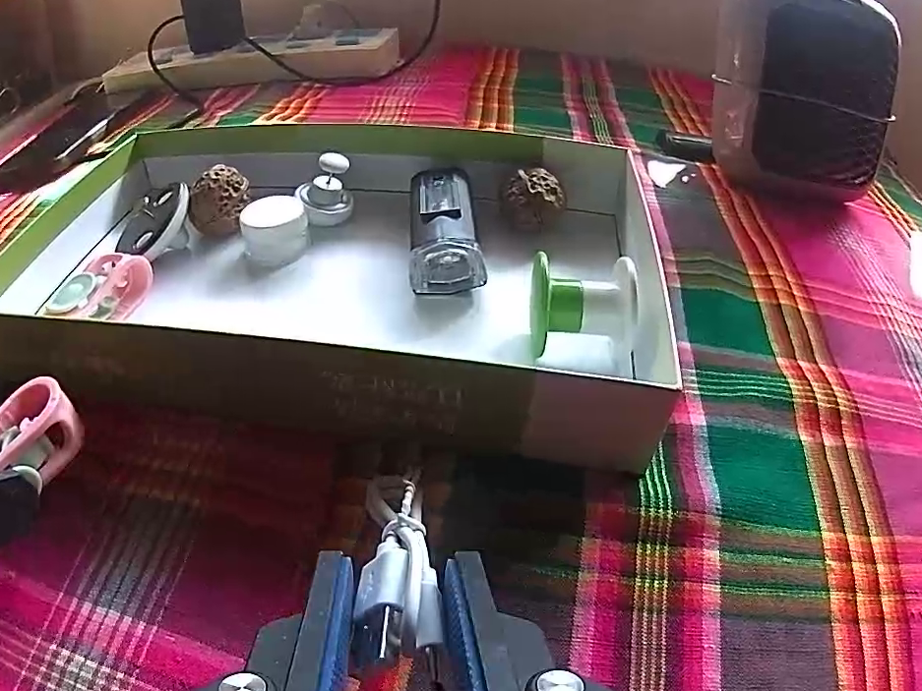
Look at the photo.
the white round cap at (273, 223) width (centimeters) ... 2.6
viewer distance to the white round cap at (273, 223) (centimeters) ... 22.2
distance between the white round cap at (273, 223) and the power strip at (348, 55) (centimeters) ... 26.0
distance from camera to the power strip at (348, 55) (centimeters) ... 39.2
